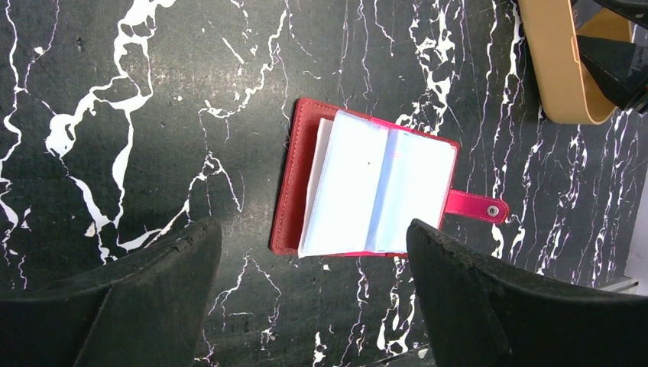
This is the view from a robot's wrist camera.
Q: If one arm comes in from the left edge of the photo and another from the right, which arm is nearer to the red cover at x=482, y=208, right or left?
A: right
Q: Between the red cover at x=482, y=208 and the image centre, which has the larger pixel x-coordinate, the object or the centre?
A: the object
